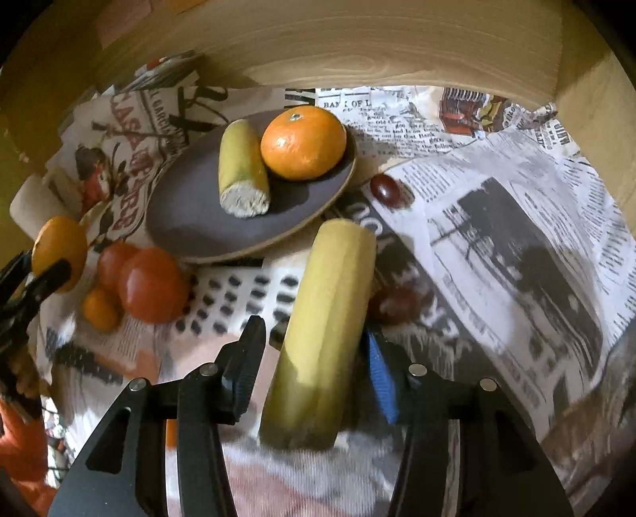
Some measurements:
the mandarin at x=304, y=143 depth value (centimeters): 14.8
distance camera to the long banana at x=324, y=318 (centimeters): 9.7
the surface at x=336, y=143 depth (centimeters): 15.5
the mandarin at x=304, y=143 to the long banana at x=324, y=318 straight line (centimeters): 11.3
the surface at x=151, y=302–the surface at x=229, y=190 distance (centimeters): 8.6
farther one between the surface at x=158, y=120 and the surface at x=483, y=272: surface at x=158, y=120
the surface at x=138, y=98 depth value (centimeters): 19.0
